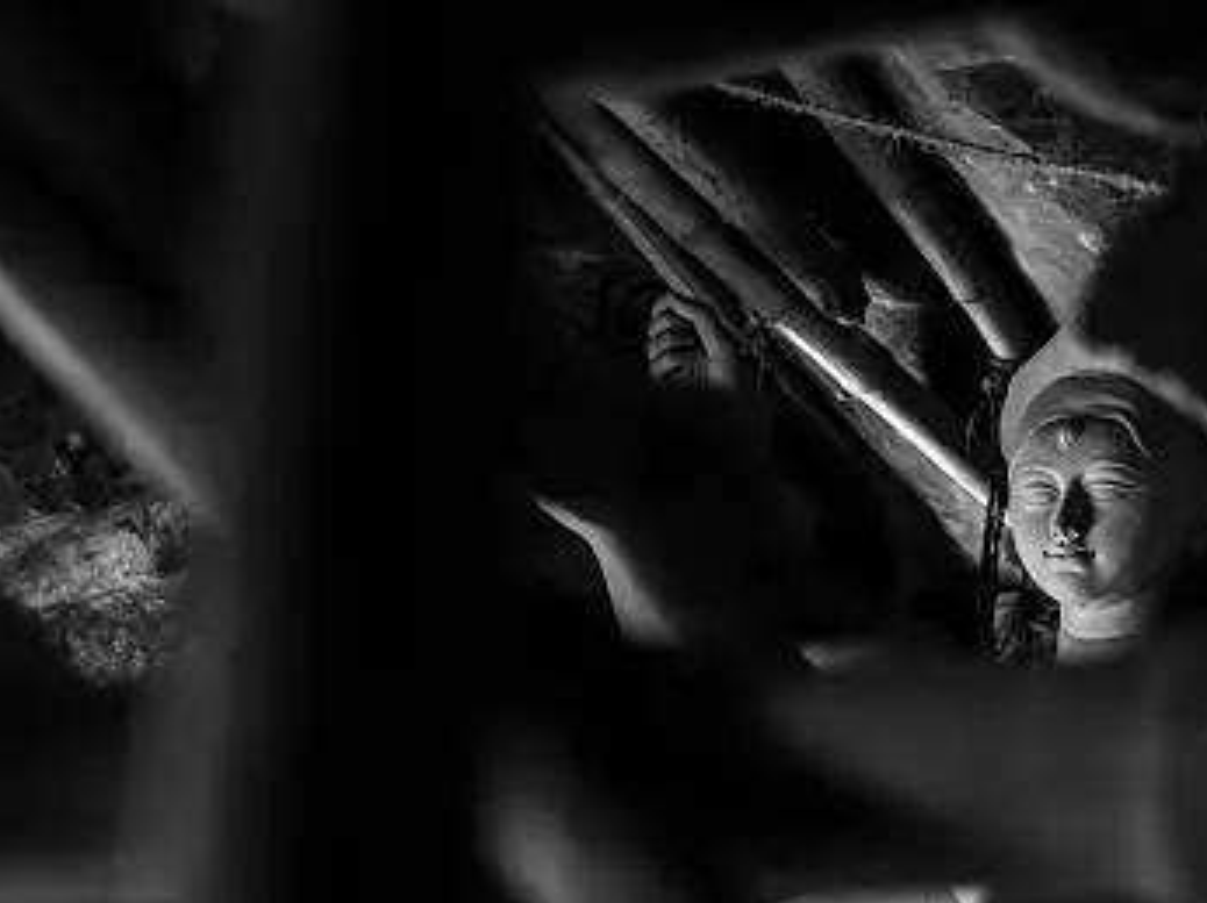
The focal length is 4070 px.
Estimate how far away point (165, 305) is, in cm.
281.0
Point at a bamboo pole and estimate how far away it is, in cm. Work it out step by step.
Pixel: (786, 315)
Opposite edges: (552, 92), (985, 507)
Size in the image = sqrt((985 - 552)^2 + (507 - 92)^2) = 600 px
True size: about 72.9 cm
Distance = focal length * true size / size in the image = 4070 * 72.9 / 600 = 494.5 cm
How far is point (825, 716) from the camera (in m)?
2.591
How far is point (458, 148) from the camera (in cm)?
247.0
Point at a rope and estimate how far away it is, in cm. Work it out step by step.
Pixel: (947, 141)
Opposite edges: (716, 88), (1163, 190)
Size in the image = sqrt((1163 - 716)^2 + (190 - 88)^2) = 458 px
True size: about 50.9 cm
Distance = focal length * true size / size in the image = 4070 * 50.9 / 458 = 452.3 cm
